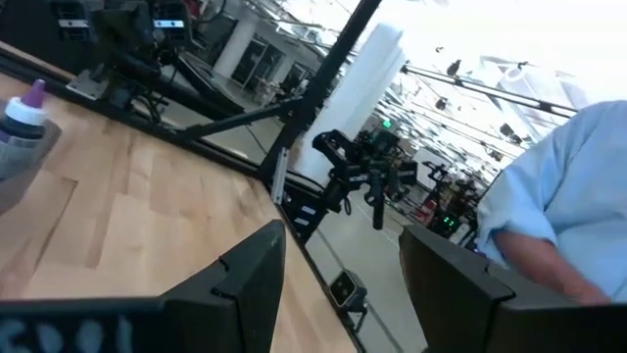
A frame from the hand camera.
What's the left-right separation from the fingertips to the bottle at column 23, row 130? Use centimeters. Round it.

27 centimeters to the left, approximately.

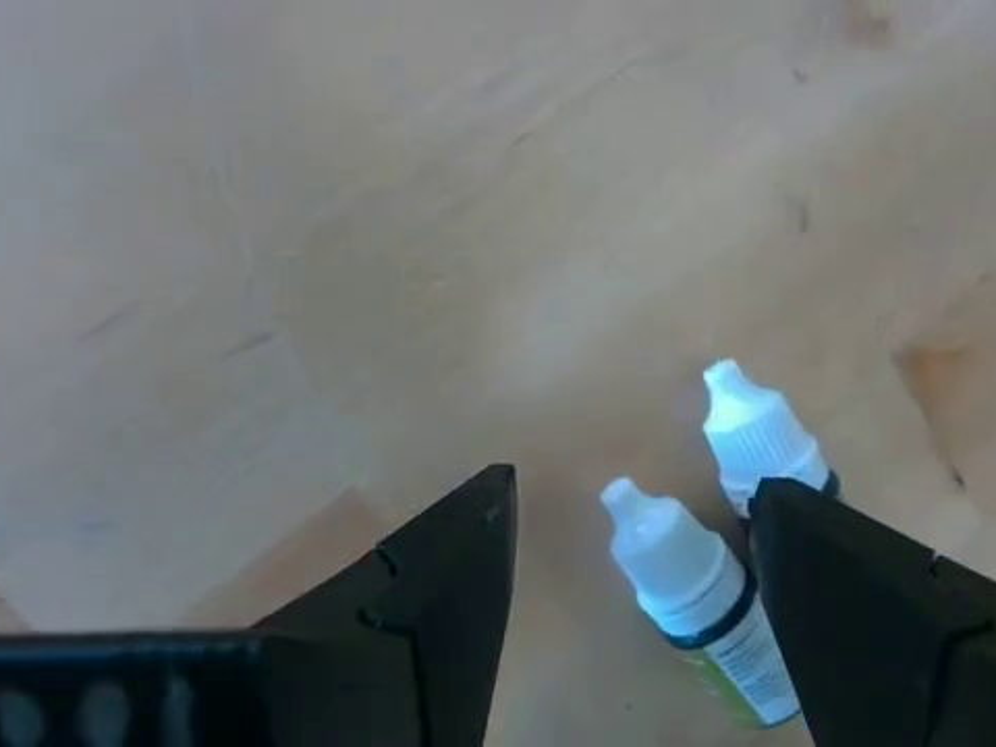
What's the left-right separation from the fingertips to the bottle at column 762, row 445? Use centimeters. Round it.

2 centimeters to the right, approximately.

